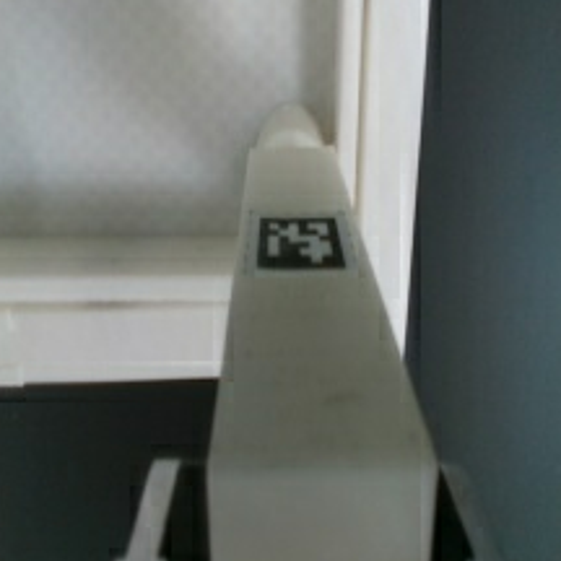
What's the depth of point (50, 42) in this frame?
17.3 cm
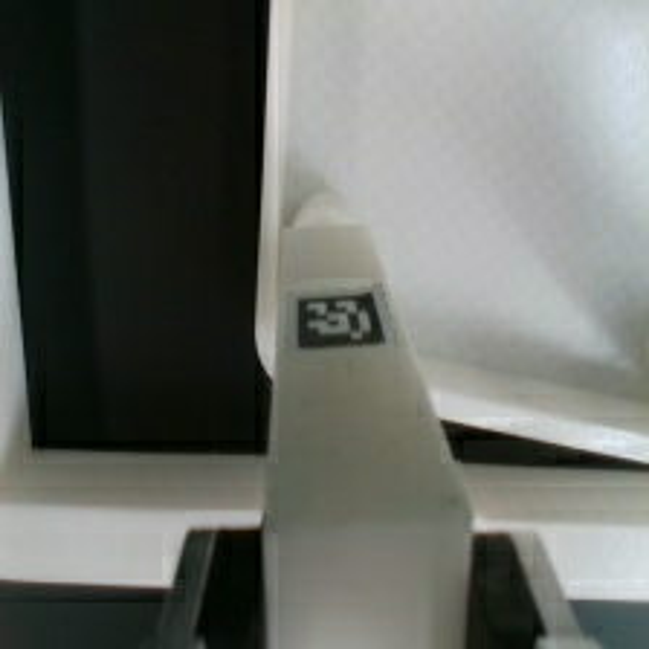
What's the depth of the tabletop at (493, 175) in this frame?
20.1 cm
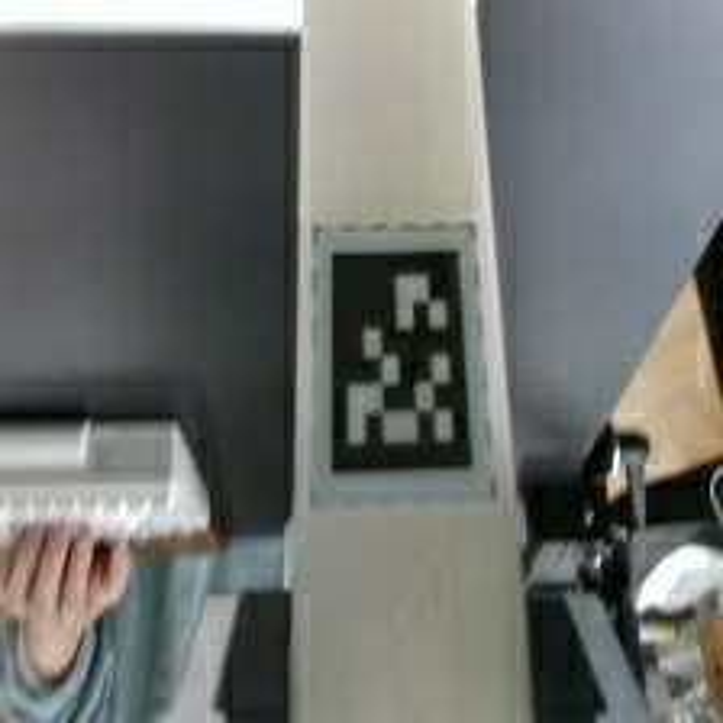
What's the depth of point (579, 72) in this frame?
24.5 cm
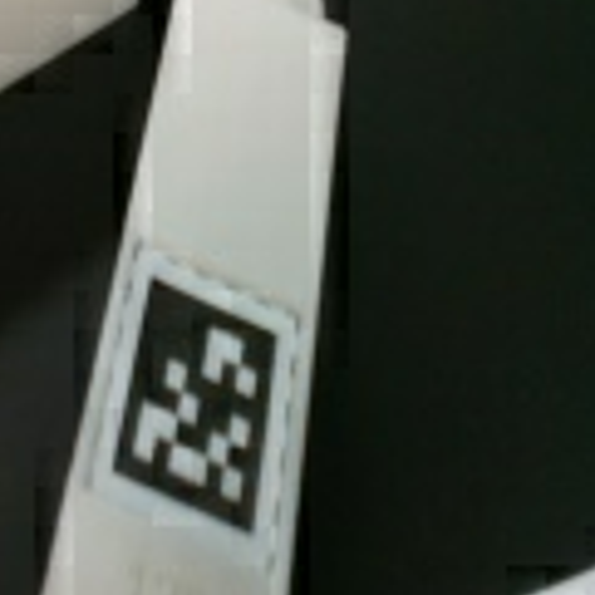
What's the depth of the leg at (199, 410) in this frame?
10.8 cm
